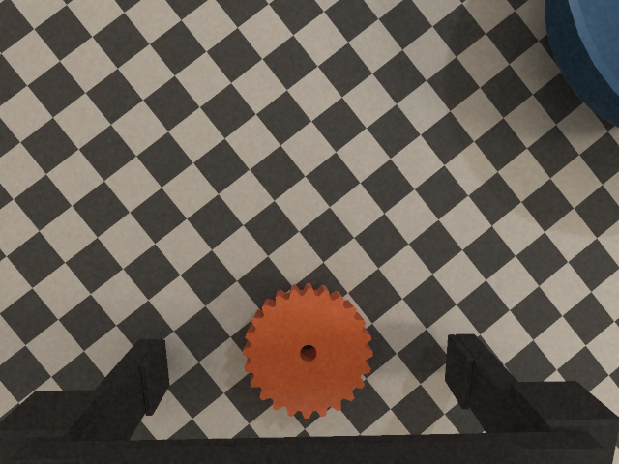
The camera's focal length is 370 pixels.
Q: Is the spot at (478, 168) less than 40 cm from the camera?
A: Yep
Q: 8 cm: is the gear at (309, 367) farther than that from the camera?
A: Yep
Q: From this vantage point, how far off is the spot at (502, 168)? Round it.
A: Around 15 cm
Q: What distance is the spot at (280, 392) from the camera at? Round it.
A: Around 13 cm
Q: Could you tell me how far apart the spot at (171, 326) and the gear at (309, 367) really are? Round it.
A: Around 6 cm
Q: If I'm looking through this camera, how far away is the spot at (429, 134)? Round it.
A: Around 15 cm
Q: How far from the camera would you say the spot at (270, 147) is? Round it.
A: Around 14 cm
